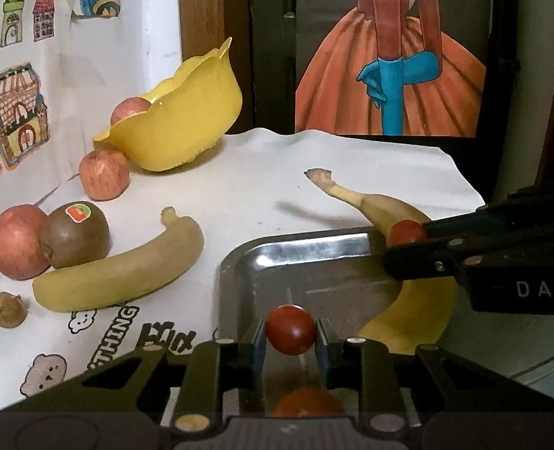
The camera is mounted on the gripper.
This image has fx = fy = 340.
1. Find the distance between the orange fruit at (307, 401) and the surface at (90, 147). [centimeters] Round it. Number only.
42
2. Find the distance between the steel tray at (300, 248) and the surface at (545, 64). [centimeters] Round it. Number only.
98
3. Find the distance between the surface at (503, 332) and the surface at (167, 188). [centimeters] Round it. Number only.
36
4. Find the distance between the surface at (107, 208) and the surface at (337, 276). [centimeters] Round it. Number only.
26
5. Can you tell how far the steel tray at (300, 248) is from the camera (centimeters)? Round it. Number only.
25
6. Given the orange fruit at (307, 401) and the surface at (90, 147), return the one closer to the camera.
orange fruit at (307, 401)
